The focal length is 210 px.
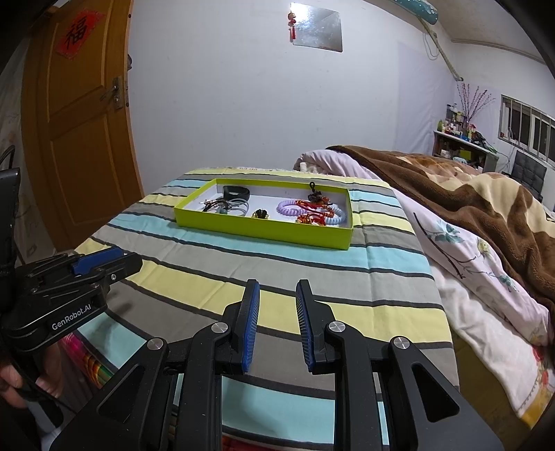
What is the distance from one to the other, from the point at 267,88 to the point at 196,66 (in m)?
0.496

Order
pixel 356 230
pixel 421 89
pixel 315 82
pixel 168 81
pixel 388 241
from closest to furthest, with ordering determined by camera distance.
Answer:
1. pixel 388 241
2. pixel 356 230
3. pixel 168 81
4. pixel 315 82
5. pixel 421 89

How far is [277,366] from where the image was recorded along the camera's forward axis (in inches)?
5.90

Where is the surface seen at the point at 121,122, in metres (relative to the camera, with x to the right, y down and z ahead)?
(-0.780, -0.558, 0.756)

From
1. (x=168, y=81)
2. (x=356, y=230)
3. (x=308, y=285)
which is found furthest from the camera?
(x=168, y=81)

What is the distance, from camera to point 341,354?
6.4 centimetres

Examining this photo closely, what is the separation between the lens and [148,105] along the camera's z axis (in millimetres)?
1017

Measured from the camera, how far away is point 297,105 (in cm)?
128.0

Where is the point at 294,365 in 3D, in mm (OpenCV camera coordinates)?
(15, 109, 150)

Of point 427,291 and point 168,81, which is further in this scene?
point 168,81

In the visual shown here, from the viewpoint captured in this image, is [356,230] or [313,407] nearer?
[313,407]

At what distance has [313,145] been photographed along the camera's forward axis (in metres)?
1.467

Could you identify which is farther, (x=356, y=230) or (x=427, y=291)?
(x=356, y=230)

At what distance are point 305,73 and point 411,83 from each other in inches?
44.14

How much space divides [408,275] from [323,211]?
7.13 inches

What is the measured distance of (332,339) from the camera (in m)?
0.072

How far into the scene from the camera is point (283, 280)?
236mm

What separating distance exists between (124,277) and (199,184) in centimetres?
40.7

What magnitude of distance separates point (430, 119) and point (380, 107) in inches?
31.35

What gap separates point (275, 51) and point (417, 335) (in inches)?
61.53

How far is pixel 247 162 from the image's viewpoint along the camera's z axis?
1417 millimetres

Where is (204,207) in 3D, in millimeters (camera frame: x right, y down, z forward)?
(-137, -48, 391)

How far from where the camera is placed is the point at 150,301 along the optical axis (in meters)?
0.202
